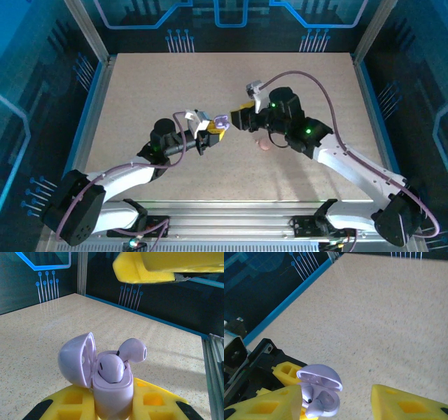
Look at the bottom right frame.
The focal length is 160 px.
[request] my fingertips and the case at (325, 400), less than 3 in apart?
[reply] Yes
